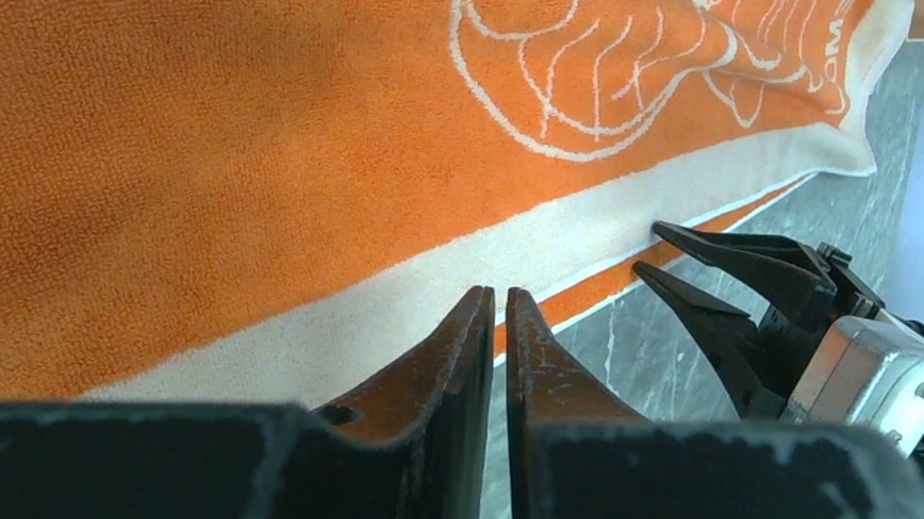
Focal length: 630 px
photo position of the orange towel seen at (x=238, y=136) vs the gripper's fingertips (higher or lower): Higher.
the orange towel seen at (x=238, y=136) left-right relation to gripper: Left.
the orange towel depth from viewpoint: 0.190 m.
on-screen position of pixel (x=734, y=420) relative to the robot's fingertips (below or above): Below.
